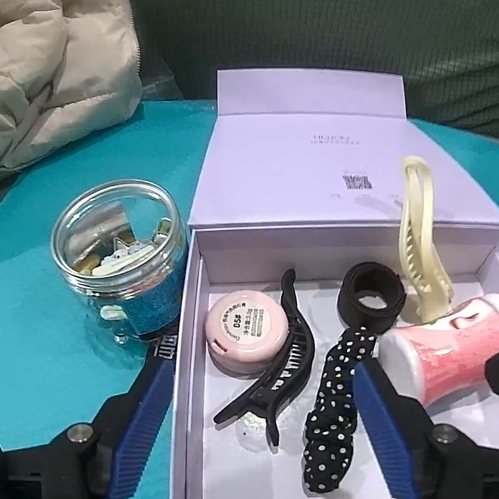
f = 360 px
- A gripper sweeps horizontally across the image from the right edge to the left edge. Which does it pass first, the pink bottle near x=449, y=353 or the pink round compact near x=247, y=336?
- The pink bottle.
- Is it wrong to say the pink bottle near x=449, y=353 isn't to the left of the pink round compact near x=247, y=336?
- No.
